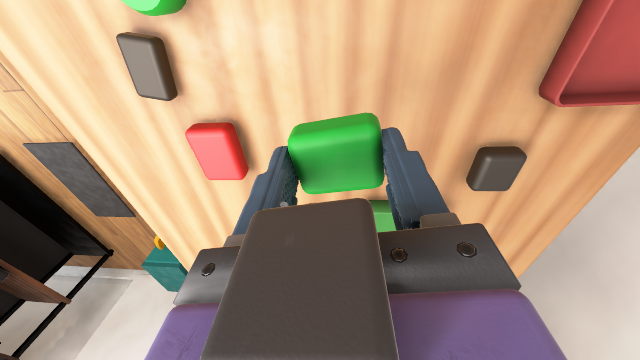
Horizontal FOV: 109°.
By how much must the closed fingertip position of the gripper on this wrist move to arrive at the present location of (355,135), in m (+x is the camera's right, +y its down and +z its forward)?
(0.009, -0.009, -0.024)

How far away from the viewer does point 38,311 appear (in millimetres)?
2320

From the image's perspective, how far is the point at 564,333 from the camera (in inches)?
30.41

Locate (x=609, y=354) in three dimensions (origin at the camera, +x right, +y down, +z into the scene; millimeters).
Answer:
(806, 486, 639)

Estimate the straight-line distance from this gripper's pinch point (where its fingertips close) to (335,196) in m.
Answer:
0.18

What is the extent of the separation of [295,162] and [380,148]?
0.05 meters

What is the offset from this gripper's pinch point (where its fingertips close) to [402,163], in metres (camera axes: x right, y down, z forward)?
(0.028, 0.009, -0.046)

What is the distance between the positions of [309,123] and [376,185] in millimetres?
61

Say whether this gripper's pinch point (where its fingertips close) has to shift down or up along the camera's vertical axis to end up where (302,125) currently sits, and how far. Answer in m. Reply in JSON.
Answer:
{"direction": "up", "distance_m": 0.019}

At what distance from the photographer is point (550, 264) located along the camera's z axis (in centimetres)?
82.6

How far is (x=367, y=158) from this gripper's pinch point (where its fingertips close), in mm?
24

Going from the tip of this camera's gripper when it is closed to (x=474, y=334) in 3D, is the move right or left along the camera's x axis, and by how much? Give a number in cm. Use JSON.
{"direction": "right", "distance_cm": 2.1}

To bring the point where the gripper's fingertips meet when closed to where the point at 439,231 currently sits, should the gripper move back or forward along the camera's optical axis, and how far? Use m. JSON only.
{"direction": "back", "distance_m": 0.089}

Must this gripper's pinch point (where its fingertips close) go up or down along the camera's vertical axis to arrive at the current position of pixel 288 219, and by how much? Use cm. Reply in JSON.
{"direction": "down", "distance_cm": 2.7}

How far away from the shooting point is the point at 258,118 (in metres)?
0.27

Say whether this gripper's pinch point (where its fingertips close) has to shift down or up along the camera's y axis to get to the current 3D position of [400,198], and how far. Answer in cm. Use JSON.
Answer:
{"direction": "down", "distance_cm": 2.5}

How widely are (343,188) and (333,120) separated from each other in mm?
46

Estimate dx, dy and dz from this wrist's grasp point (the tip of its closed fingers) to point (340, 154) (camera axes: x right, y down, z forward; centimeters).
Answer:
(0.1, 0.1, -1.6)

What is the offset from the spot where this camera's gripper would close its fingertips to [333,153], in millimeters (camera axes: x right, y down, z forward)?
(-3, 1, -16)

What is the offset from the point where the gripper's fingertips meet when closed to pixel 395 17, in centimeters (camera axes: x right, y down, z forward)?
(5.3, -12.2, 4.0)
